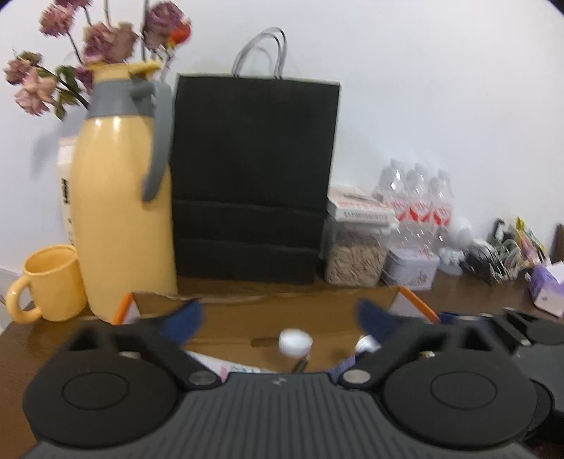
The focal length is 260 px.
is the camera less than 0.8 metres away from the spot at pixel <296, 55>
yes
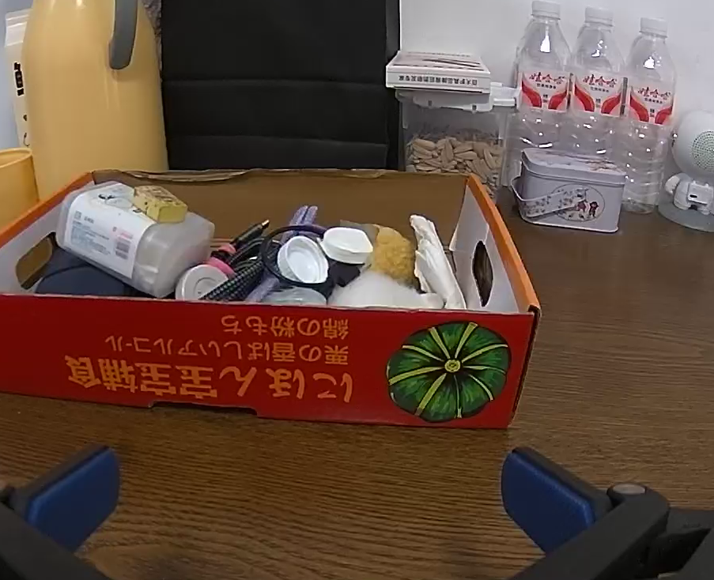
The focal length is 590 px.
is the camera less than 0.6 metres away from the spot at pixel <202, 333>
yes
